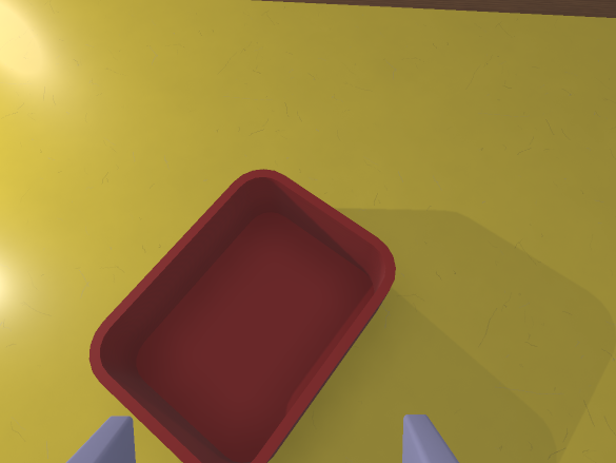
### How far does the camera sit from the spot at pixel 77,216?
39.3 centimetres

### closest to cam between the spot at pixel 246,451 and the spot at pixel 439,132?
the spot at pixel 246,451

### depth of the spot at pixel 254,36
47.6 centimetres

